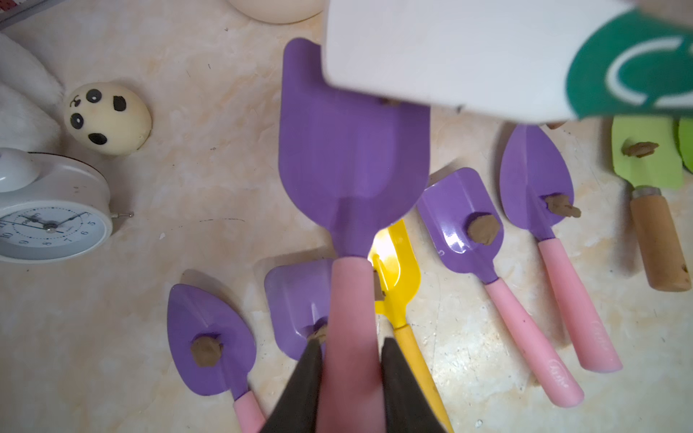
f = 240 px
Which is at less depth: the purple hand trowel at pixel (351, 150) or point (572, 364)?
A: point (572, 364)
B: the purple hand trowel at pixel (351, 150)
B
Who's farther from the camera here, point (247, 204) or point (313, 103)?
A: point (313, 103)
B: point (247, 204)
B
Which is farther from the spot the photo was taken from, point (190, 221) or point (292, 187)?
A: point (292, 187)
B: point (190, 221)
B
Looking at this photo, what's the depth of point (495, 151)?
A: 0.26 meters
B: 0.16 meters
A
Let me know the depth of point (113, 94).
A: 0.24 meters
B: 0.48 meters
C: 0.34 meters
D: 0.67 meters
A
